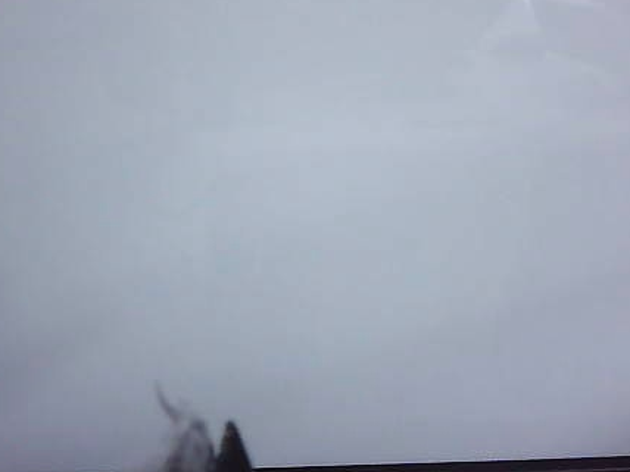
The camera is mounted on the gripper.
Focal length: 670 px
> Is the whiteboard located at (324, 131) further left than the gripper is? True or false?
False.
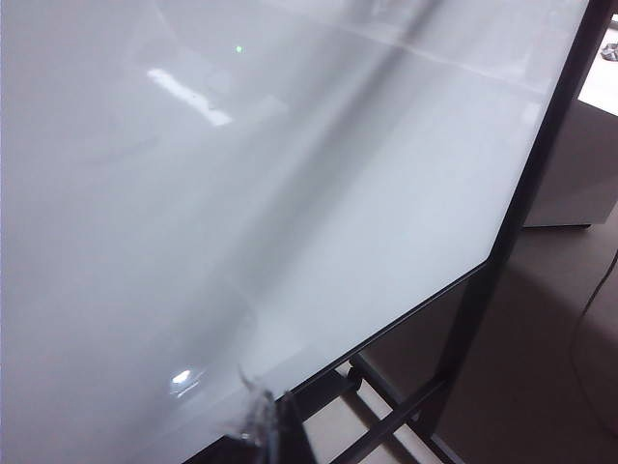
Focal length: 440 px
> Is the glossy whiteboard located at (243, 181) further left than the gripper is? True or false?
True.
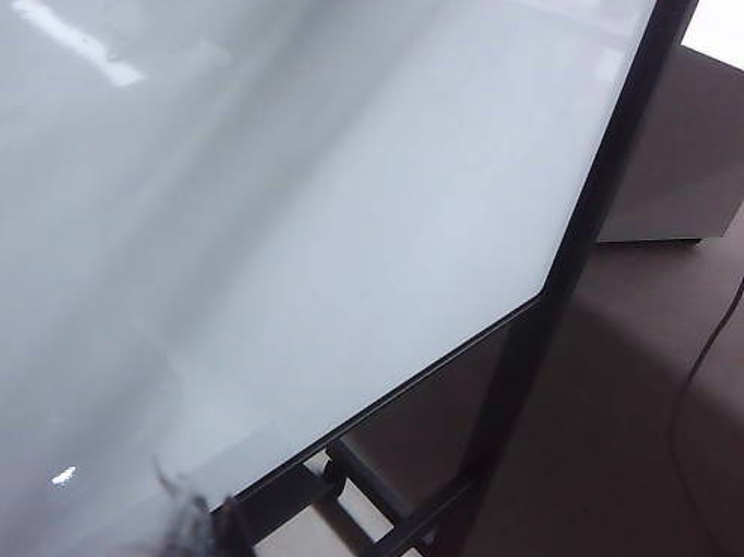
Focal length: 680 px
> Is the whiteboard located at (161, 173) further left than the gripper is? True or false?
True.
